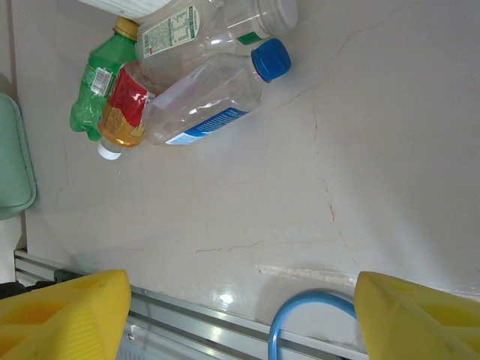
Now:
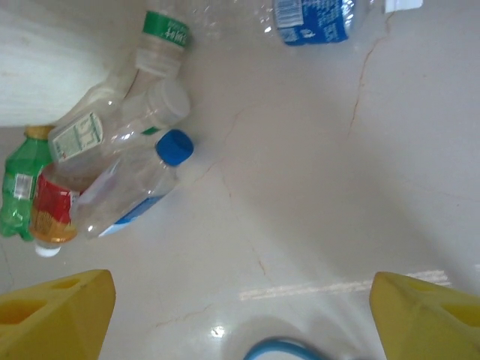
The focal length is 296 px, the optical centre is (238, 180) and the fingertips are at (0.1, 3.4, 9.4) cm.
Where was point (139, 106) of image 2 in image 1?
[247, 5]
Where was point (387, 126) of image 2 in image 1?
out of view
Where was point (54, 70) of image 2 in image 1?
out of view
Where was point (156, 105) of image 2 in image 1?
[266, 6]
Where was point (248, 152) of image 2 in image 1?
[351, 82]
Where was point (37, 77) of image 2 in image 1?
out of view
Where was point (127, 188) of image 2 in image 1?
[209, 95]
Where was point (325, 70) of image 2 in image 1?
out of view
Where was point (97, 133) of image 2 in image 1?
[193, 28]
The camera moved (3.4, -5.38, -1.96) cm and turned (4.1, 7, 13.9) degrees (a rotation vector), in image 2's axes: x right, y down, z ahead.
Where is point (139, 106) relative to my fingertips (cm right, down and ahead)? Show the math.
Match in image 1: (247, 5)
Lens distortion: small
Corrected for the turn = (247, 5) rotated by (-4.1, -7, -13.9) degrees = (173, 38)
Shift in y = 38 - 106 = -68 px
Pixels from centre = 38 - 180 = -142 px
Depth = (focal length * move down - pixels from centre * move ahead) / shift = (296 * (-5.38) - (-142) * (-1.96)) / (-68) = (-1592.48 - 278.32) / (-68) = -1870.8 / (-68) = 27.5 cm
Right of the camera = (x - centre x) * depth / focal length = (139 - 238) * 27.5 / 296 = -9.2 cm
Down from the camera = (y - centre y) * depth / focal length = (106 - 180) * 27.5 / 296 = -6.9 cm
Offset = (right, down, depth) - fingertips = (-9.2, -6.9, 27.5) - (0.1, 3.4, 9.4) = (-9.3, -10.3, 18.1) cm
Between the fingers? no
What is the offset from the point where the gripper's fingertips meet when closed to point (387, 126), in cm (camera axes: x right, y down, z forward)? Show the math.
Match in image 1: out of view, so can't triangulate
Depth by eye ~ 22.2 cm
Right of the camera = (x - centre x) * depth / focal length = (387 - 238) * 22.2 / 296 = 11.2 cm
Down from the camera = (y - centre y) * depth / focal length = (126 - 180) * 22.2 / 296 = -4.0 cm
Offset = (right, down, depth) - fingertips = (11.2, -4.0, 22.2) - (0.1, 3.4, 9.4) = (11.1, -7.4, 12.8) cm
Between the fingers? no
